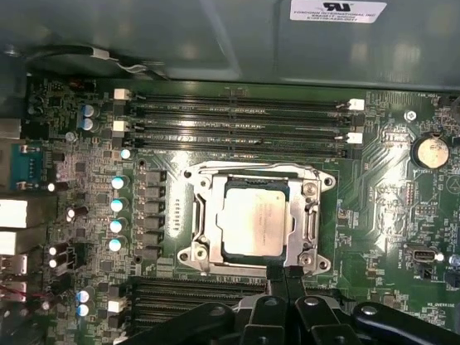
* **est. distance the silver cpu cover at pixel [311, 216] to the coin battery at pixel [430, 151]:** 8.8 centimeters
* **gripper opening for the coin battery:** 2.4 centimeters
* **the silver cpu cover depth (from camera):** 21.3 centimeters
